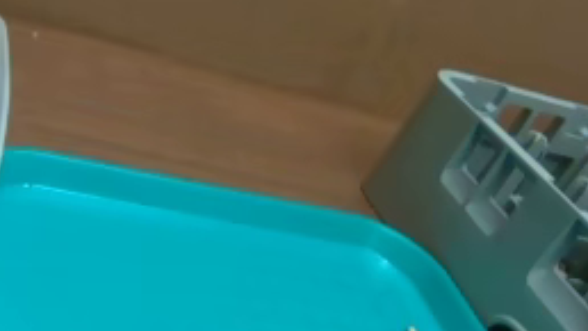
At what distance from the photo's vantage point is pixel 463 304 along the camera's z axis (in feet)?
1.51

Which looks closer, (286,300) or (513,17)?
(286,300)

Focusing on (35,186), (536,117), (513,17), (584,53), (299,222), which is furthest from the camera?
(584,53)

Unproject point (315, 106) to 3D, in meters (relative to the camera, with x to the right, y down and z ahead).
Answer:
(0.016, -0.053, 0.671)

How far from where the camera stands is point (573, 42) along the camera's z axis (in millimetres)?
733

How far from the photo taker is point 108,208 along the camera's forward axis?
40.5 cm

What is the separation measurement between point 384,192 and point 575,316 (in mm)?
171

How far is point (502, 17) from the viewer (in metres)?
0.69

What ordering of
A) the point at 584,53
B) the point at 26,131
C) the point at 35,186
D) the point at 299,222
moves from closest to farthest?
the point at 35,186
the point at 26,131
the point at 299,222
the point at 584,53

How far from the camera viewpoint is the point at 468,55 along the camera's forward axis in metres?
0.71

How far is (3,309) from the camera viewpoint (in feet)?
1.02

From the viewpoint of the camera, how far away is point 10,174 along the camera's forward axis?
15.01 inches

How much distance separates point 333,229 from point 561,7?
0.36 meters

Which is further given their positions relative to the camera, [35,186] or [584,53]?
[584,53]

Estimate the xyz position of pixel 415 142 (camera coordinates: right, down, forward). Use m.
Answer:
(0.081, -0.016, 0.538)

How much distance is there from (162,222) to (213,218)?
0.04m

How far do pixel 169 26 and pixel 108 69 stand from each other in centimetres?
8.0

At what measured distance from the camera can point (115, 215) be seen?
1.322 feet

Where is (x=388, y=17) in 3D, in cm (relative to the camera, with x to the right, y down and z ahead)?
(7.8, -12.8, 66.4)

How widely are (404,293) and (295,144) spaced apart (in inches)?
6.47

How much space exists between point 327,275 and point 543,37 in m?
0.38

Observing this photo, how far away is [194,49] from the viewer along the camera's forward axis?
0.63m

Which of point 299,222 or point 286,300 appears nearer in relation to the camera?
point 286,300
